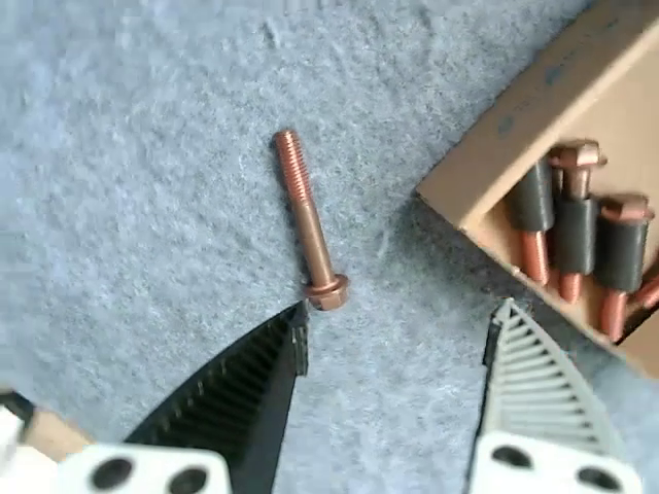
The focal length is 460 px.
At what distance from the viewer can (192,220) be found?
0.191m

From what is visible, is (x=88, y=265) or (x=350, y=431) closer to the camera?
(x=88, y=265)

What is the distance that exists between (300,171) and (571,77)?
0.098 meters

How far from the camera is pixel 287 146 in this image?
180 mm

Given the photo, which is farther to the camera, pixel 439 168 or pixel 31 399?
pixel 31 399

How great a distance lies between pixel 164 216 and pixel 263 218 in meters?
0.040

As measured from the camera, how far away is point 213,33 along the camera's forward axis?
16.8 cm

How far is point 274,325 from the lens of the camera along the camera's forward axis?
12.2 cm

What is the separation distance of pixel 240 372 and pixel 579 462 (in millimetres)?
66

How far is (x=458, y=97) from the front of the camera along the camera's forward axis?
18.5cm

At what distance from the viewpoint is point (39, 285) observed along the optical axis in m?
0.194

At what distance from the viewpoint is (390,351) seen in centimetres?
22.2

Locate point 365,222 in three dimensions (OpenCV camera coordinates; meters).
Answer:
(0.016, -0.010, 0.199)

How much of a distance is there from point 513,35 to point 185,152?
0.134m

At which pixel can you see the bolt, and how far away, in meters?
(305, 221), 0.189 meters

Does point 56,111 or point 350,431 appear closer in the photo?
point 56,111

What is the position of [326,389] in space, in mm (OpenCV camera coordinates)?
(-1, 69, 226)

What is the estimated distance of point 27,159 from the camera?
177 millimetres
